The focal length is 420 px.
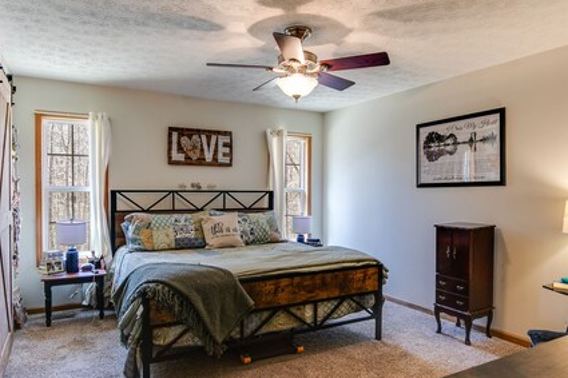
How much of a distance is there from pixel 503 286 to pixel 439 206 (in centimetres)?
104

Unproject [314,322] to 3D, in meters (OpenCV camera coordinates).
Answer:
(0.26, 1.14, 3.57)

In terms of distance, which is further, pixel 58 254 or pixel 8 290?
pixel 58 254

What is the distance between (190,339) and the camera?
2986mm

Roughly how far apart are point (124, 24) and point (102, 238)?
2560 mm

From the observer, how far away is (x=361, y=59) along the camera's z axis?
284 centimetres

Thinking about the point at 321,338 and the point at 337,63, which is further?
the point at 321,338

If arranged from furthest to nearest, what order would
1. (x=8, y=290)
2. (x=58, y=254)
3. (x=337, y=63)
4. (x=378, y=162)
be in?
(x=378, y=162)
(x=58, y=254)
(x=8, y=290)
(x=337, y=63)

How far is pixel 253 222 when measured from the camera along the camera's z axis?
5.00m

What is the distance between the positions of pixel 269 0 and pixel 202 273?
1.90 m

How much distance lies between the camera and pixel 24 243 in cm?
451

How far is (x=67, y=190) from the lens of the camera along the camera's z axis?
15.6 ft

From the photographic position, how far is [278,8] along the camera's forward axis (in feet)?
8.86

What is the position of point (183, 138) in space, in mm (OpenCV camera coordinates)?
(-1253, -635, 5256)

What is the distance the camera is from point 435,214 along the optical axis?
4593 mm

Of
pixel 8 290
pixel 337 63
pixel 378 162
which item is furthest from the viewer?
pixel 378 162

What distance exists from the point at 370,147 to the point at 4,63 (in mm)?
4098

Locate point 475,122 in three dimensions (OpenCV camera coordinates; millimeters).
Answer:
(1900, -664, 4173)

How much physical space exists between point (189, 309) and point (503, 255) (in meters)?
2.90

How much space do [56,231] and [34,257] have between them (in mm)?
563

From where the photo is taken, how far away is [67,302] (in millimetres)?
4648

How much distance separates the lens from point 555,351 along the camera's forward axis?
1.32m

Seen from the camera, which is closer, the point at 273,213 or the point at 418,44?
the point at 418,44
